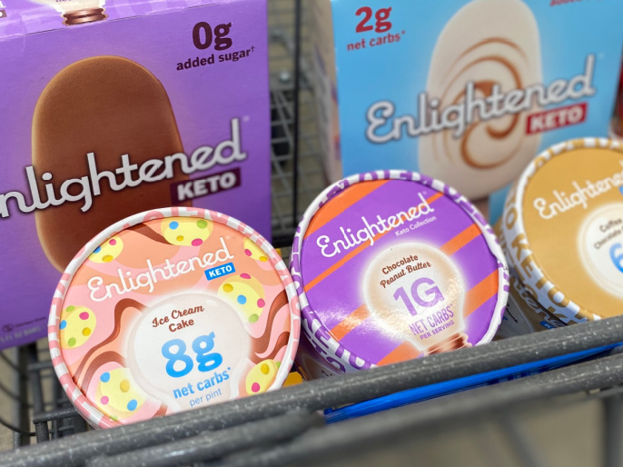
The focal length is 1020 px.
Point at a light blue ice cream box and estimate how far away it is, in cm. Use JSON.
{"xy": [467, 43], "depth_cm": 48.7}
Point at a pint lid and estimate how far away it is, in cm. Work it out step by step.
Position in the image: (172, 316)
Endpoints: (52, 351), (291, 282)
Span in pixels = √((291 − 52)² + (351 − 282)²) = 249 px
True span ≈ 9.9 cm
Depth = focal length × true span / span in pixels = 1020 × 9.9 / 249 = 40.6 cm
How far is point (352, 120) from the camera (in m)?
0.485
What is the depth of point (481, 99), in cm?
51.1
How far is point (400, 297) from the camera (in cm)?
42.5
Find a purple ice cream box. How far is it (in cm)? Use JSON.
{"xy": [73, 115], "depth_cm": 42.6}
